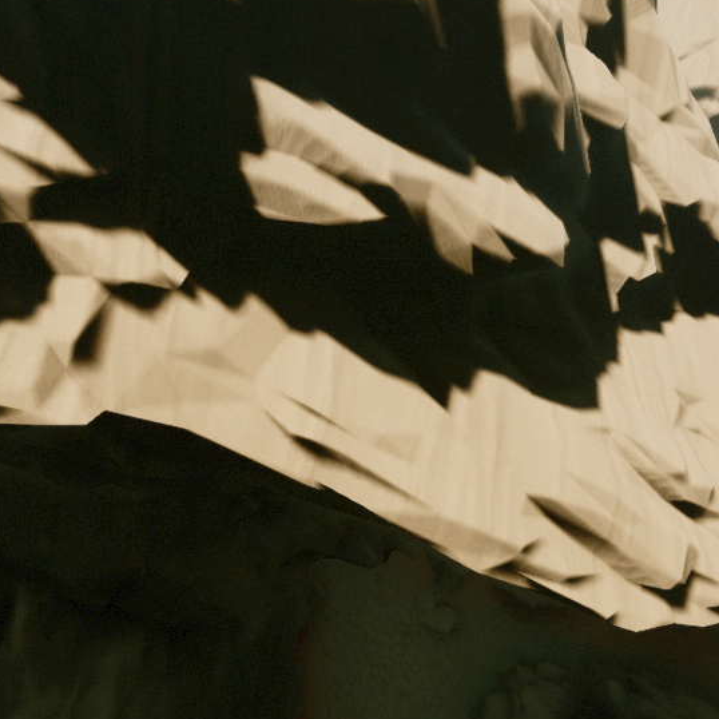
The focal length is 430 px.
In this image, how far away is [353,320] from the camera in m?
7.68

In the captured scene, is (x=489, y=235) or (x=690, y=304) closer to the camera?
(x=489, y=235)

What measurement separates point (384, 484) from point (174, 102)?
6.58 meters

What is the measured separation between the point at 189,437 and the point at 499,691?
19846 mm

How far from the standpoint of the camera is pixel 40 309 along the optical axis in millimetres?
5807

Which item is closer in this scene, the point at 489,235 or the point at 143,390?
the point at 143,390

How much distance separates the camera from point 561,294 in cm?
926

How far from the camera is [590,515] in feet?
26.1

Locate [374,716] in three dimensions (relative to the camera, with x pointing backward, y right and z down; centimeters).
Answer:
(-1646, 57, 1418)

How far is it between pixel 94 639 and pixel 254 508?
193 inches

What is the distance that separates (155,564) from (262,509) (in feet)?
9.19

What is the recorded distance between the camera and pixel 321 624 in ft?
60.5

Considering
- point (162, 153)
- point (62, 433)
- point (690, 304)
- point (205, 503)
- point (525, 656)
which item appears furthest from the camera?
point (525, 656)

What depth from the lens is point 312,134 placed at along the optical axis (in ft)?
19.7

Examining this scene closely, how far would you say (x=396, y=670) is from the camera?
18184 millimetres

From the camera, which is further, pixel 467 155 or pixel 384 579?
pixel 384 579

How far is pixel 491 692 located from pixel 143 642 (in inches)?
629

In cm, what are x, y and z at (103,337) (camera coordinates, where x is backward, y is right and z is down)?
(-613, -380, -32)

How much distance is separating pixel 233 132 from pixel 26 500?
28.0 ft

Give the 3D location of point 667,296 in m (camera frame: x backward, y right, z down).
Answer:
(-11.80, 8.04, -1.64)

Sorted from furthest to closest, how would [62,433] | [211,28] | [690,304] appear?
[690,304] > [62,433] > [211,28]

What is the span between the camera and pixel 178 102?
6.15 metres

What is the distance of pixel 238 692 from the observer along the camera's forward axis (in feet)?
36.8
